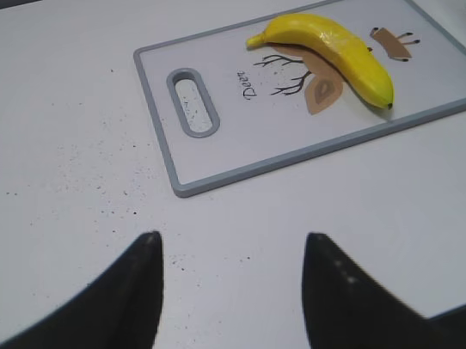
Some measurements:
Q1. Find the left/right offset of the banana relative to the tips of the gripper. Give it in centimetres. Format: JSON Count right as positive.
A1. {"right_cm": 10.1}

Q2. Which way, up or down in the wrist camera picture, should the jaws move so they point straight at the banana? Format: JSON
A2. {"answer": "up"}

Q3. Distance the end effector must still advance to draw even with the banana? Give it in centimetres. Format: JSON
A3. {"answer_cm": 39.2}

